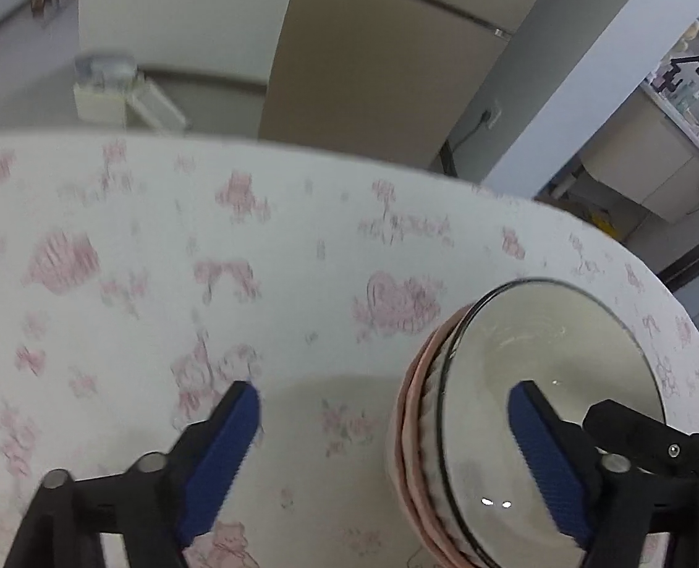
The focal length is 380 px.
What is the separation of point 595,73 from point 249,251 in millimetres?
1133

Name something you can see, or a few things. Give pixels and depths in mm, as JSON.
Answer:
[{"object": "pink-printed white worktop", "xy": [136, 250], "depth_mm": 179}, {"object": "counter", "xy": [650, 156], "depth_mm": 1003}, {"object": "tall beige cabinet", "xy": [402, 27], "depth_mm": 710}]

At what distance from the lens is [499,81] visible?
46.61 inches

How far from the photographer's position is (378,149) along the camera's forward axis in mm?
1042

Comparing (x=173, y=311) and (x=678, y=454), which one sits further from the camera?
(x=173, y=311)

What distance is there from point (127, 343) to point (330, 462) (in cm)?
10.9

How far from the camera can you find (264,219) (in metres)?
0.214

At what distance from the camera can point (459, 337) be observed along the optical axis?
0.107 meters

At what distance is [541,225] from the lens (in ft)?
0.994

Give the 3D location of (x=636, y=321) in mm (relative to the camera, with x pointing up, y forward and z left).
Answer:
(-37, 290, -277)

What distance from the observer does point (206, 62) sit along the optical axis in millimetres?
1252

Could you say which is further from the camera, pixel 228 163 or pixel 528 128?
pixel 528 128

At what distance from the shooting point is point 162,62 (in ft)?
3.991

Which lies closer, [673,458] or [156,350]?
[673,458]

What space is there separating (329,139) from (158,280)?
932 millimetres

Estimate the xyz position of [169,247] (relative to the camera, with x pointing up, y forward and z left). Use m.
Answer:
(0.019, 0.186, 0.097)

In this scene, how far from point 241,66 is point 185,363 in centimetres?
147.5

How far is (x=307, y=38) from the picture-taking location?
745mm
